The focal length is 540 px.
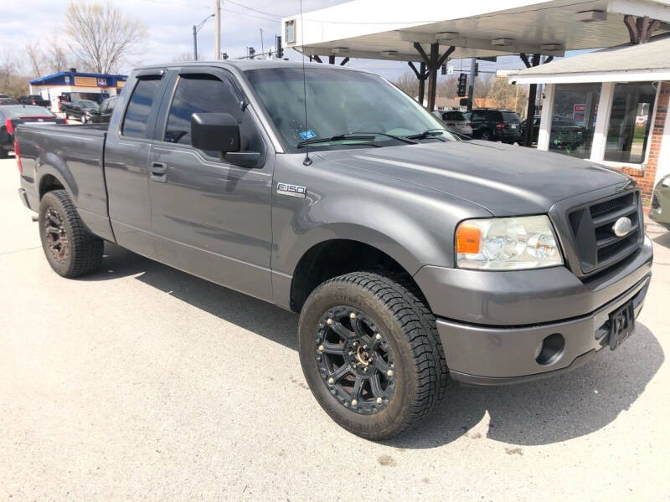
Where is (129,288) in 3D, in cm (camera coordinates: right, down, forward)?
(-196, 36, 520)

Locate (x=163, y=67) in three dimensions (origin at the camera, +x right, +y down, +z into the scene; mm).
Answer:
(-1317, -1413, 4188)

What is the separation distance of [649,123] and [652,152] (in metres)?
0.84

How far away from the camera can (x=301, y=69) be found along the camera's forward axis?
12.4ft

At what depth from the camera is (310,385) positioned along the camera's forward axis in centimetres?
310

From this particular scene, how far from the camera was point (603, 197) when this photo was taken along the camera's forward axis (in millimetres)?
2770

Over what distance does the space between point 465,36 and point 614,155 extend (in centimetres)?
744

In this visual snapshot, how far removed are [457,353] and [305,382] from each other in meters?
1.33

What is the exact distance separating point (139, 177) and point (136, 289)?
1472 mm

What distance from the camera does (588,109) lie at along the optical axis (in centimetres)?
1366

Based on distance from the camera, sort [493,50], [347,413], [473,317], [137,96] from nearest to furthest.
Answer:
1. [473,317]
2. [347,413]
3. [137,96]
4. [493,50]

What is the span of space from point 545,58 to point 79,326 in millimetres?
24655

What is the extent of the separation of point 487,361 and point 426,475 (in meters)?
0.67

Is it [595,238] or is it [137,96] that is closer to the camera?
[595,238]

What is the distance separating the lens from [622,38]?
17391mm

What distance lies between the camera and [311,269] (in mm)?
3193

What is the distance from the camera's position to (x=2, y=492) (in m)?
2.48

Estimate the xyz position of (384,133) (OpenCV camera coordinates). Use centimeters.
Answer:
(33, -77, 358)

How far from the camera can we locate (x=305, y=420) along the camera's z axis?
10.1 ft

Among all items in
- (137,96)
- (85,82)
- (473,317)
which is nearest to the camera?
(473,317)

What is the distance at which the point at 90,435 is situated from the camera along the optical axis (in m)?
2.89

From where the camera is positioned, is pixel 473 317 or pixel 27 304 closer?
pixel 473 317

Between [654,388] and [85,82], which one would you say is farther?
[85,82]
